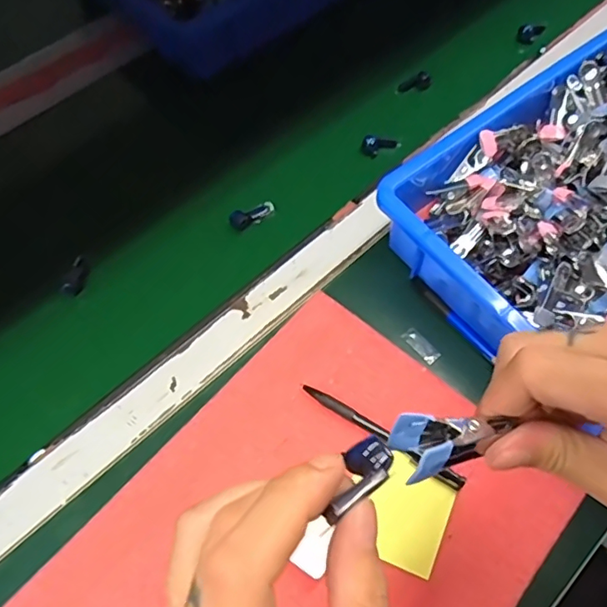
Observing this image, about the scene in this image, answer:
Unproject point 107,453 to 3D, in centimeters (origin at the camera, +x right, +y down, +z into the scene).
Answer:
(-14.7, 11.5, 42.6)

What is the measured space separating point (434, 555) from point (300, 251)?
0.912 feet

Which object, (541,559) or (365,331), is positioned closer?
(541,559)

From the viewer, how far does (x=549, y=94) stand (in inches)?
19.35

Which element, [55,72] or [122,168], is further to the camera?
[122,168]

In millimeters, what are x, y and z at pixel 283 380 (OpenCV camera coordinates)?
(-15, 63, 438)

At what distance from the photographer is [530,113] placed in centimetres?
50.3

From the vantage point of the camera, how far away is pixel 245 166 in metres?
0.90

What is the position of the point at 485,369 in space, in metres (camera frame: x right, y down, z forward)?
(0.154, 0.056, 0.446)

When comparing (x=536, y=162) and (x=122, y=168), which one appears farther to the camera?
(x=122, y=168)

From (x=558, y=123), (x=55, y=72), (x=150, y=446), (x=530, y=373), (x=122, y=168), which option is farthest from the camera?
(x=122, y=168)

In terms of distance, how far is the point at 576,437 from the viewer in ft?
0.69

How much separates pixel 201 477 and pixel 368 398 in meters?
0.14

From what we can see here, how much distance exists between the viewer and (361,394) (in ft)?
1.41

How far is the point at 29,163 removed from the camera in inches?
35.39

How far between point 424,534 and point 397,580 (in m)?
0.04

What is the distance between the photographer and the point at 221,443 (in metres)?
0.41

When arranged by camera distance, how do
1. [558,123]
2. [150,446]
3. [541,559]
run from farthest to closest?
[558,123]
[150,446]
[541,559]

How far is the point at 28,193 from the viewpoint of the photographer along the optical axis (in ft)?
3.02

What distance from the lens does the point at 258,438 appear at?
417 millimetres

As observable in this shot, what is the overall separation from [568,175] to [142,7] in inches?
16.58

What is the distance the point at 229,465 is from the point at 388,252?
0.23 m

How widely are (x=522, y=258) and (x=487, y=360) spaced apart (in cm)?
8.9
